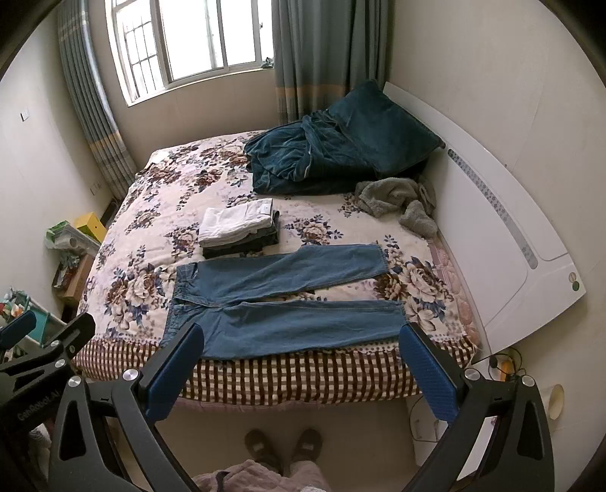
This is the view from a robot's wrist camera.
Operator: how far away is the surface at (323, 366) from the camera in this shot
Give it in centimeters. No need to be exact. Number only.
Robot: 61
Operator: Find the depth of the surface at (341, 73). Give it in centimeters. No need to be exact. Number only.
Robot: 128
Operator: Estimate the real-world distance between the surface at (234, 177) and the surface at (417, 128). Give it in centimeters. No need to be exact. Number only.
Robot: 96
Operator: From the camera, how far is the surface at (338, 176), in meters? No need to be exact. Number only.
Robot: 1.03
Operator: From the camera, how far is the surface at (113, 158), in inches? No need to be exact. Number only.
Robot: 58
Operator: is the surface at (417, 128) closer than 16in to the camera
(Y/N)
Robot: N
